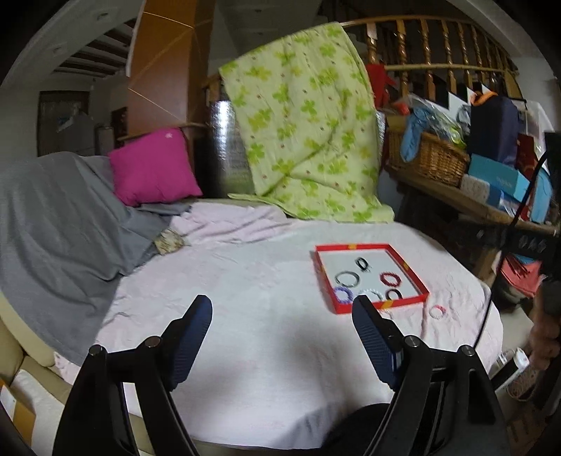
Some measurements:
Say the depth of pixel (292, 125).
About 100.5 cm.
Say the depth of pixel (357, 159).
About 110.9 cm.
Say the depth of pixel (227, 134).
About 109.8 cm.
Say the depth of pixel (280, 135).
About 103.9 cm.
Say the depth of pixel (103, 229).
About 54.6 cm.
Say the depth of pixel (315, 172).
About 108.2 cm.
